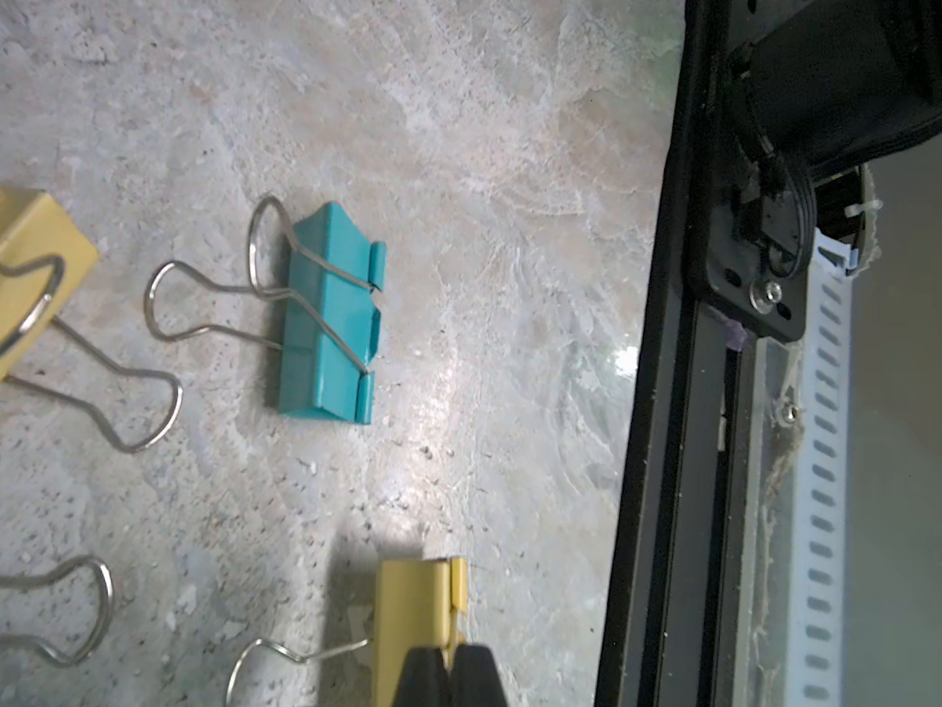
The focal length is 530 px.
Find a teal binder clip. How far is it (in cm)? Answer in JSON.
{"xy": [328, 348], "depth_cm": 13.0}
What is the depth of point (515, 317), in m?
0.18
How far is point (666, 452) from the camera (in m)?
0.21
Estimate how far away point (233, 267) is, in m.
0.14
